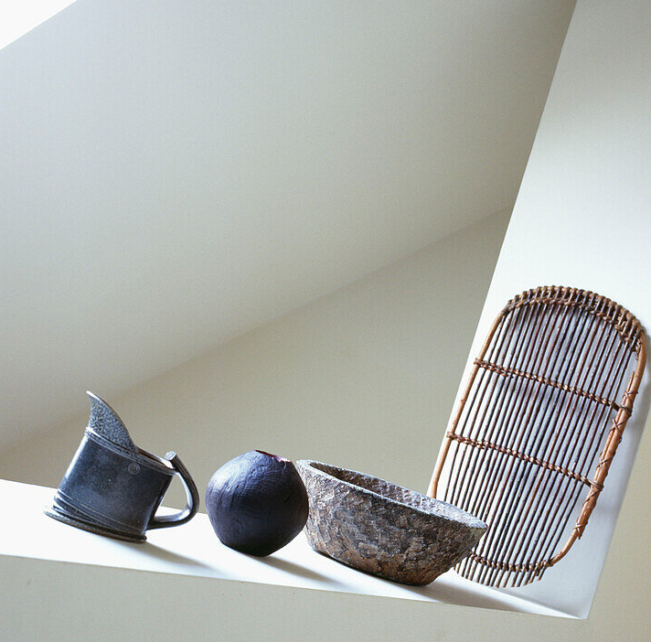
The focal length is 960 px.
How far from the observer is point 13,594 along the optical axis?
0.87 m

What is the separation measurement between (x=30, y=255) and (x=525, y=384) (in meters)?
1.33

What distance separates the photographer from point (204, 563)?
1.11 m

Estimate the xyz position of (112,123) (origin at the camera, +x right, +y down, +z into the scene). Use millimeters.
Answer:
(-490, -455, 2180)

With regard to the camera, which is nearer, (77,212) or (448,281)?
(77,212)

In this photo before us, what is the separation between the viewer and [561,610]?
1706 mm

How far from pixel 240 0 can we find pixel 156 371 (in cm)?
178

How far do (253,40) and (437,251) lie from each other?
5.37 ft

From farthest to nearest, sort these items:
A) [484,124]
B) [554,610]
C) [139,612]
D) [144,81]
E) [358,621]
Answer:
[484,124], [144,81], [554,610], [358,621], [139,612]

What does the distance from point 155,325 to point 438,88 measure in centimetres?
121

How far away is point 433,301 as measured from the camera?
141 inches

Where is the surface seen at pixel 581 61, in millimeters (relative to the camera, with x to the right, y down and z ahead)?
(554, -561, 2062)

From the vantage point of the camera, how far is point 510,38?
2.47 m

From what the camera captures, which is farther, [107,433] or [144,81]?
[144,81]

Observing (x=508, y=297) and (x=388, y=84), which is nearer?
(x=508, y=297)

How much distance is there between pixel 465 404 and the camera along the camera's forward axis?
1.92 metres

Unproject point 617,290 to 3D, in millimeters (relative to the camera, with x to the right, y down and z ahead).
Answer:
(552, -59, 1823)

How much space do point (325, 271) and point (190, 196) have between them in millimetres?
935

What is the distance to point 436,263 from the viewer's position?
361 cm

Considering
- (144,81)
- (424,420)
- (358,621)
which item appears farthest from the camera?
(424,420)

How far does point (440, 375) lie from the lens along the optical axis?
358cm

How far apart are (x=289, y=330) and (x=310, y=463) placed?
2.08 meters

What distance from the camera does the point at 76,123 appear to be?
2130mm
